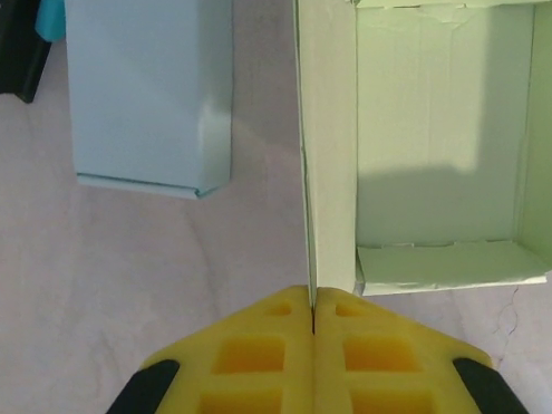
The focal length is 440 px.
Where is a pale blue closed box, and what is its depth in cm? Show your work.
Location: (148, 74)
Opposite edges: (68, 75), (232, 73)
Span in the image = sqrt((232 - 68)**2 + (75 - 73)**2) = 164 px
True span ~ 11.3 cm
Depth = focal length * true span / span in the image = 440 * 11.3 / 164 = 30.3 cm
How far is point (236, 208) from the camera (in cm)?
32.6
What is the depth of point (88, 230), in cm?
37.4
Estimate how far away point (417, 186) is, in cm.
26.2
